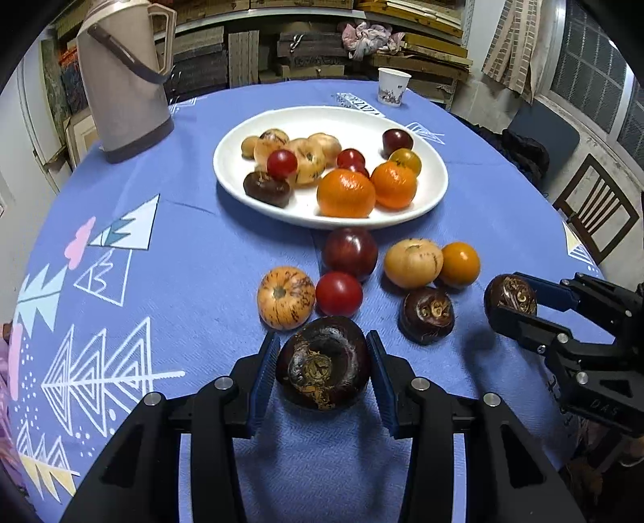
What's the range from the camera to the orange tomato seen at (460, 264)? Roughly is fine. Write numbers in words. seventeen centimetres
What is the depth value of the striped yellow fruit seen at (286, 297)? Roughly is fine. Write numbers in words. fifteen centimetres
Check whether the distance from the camera to the dark red tomato seen at (349, 252) exceeds 40 centimetres. Return a boolean. false
Which is at a greater distance from the camera, the white plate seen at (437, 189) or the paper cup seen at (393, 87)? the paper cup
What distance separates the spot at (378, 192) from the camera? Roughly is fine. Write numbers in words. twenty-one centimetres
How far would I have to move to get from the white plate seen at (437, 189) to the striped yellow fruit seen at (286, 297) in a straight line? Roughly is fine. Write numbers in words. eighteen centimetres
